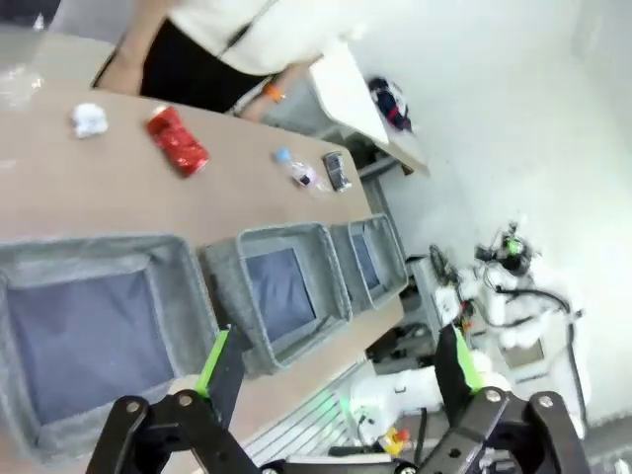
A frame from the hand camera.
Q: Along the viewing direction, how far away is the red can located at [179, 140] in m? Reply in plain English.
A: I'd say 0.54 m.
Q: Estimate the true distance between the point at [308, 146] and the red can located at [179, 140]. Measure in m. Reply in plain English.
A: I'd say 0.49 m.
Q: Check which of the point at [603, 66] and the point at [426, 248] is farther from the camera. Reply in plain English.
A: I'd go with the point at [426, 248].
